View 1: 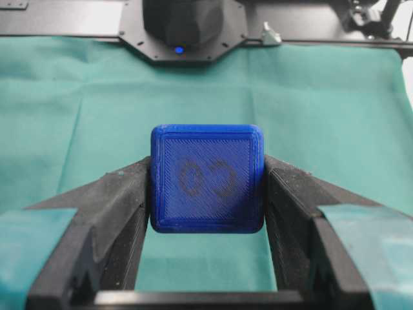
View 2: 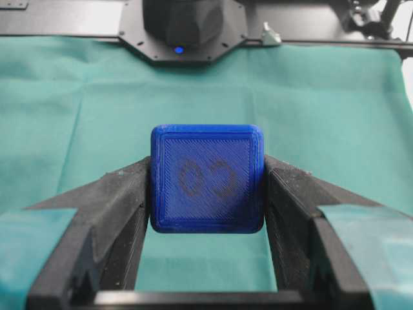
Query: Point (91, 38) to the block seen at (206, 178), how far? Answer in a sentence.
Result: In the real scene, point (91, 38) and the block seen at (206, 178) are separated by 21.1 in, point to point.
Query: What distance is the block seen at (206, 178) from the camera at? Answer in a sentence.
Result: From where the picture was taken, the block seen at (206, 178) is about 6.0 in away.
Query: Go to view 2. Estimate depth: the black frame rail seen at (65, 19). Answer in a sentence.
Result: The distance between the lens and the black frame rail seen at (65, 19) is 26.1 in.
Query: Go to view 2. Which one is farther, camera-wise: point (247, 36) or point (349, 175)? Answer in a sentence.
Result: Comparing how far point (247, 36) and point (349, 175) are from the camera, the farther is point (247, 36).
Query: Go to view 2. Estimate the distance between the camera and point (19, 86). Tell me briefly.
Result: Measured from the camera, point (19, 86) is 22.3 in away.
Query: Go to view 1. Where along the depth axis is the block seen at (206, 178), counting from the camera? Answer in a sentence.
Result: Looking through the camera, the block seen at (206, 178) is about 5.9 in away.
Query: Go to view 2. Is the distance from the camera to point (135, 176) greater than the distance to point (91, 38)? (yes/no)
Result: no
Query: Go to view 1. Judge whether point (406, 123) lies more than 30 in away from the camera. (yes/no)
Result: no
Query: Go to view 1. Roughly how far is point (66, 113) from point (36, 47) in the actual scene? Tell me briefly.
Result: The straight-line distance between point (66, 113) and point (36, 47) is 5.5 in.
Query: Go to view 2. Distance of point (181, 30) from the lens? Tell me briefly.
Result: The depth of point (181, 30) is 23.1 in.
